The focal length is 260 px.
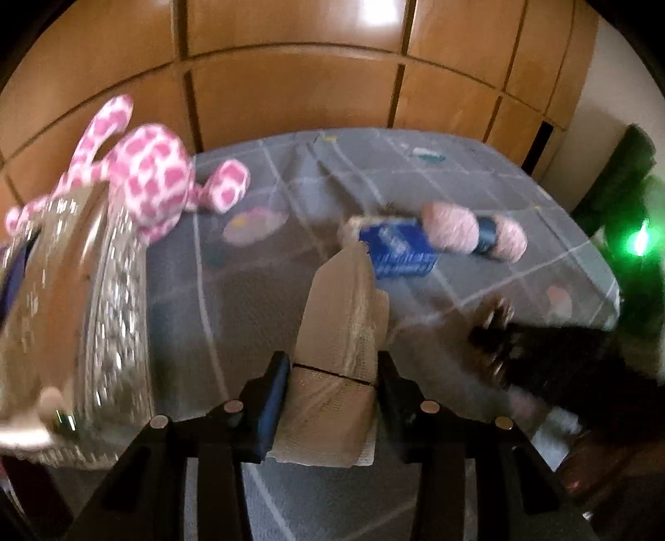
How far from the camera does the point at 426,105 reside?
42.2 cm

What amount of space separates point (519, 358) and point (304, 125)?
0.45 metres

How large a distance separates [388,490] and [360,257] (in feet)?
0.45

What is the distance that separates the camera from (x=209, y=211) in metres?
0.23

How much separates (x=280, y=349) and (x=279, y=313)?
2.8 cm

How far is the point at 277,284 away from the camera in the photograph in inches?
7.47

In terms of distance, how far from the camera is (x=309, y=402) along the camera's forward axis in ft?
0.31

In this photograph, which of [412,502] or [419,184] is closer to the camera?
[412,502]

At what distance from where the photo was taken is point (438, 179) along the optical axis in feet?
1.04

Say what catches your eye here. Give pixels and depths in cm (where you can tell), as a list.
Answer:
- green light (642, 241)
- silver embossed tray (112, 316): 9.3 cm
- grey bedspread (258, 291): 18.5 cm
- beige gauze bandage (339, 333): 10.8 cm

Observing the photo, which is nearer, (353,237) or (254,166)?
(353,237)

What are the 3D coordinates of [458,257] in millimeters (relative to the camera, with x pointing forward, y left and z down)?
(228, -127, -32)

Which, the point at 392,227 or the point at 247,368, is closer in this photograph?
the point at 247,368

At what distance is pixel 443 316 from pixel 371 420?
120 mm

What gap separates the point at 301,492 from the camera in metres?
0.11

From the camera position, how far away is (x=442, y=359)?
164 mm

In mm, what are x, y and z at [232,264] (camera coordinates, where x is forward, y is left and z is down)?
(197, 80, -21)

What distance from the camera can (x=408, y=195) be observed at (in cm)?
28.0
